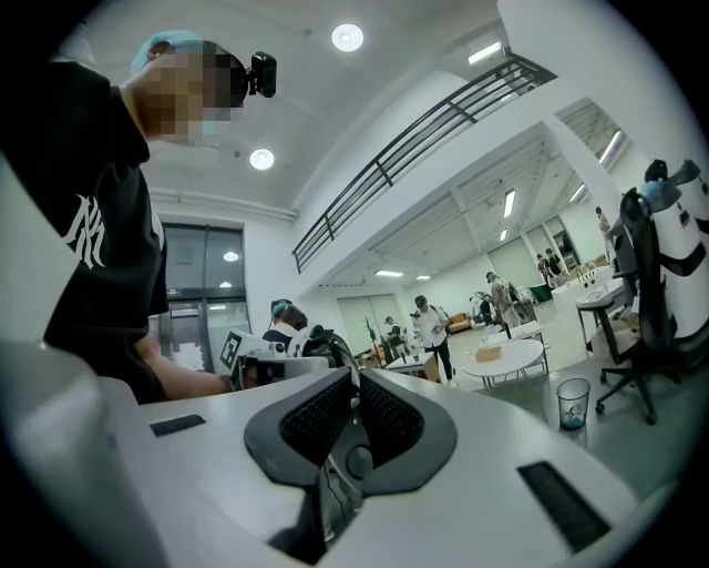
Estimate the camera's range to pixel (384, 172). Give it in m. approximately 2.40 meters
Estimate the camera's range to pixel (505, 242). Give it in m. approximately 5.07 meters
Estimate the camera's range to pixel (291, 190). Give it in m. approximately 4.21 meters
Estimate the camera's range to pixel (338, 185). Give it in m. approximately 3.39 meters
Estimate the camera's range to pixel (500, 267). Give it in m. approximately 5.28 meters
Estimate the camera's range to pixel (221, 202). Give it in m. approximately 3.14 meters
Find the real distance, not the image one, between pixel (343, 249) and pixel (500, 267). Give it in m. approximately 6.29 meters
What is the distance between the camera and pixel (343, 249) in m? approximately 2.86 meters
